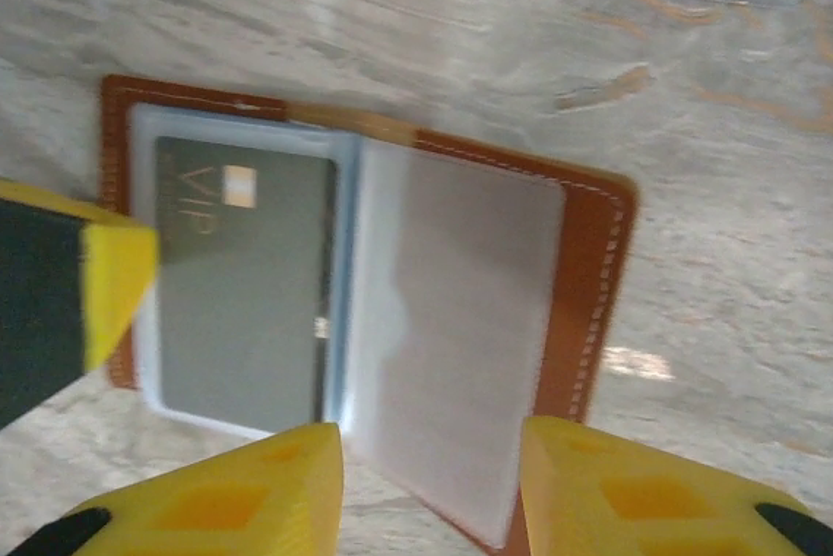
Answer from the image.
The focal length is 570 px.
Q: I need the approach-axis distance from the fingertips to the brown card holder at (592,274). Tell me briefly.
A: About 5.7 centimeters.
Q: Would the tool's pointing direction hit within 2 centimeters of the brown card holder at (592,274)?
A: no
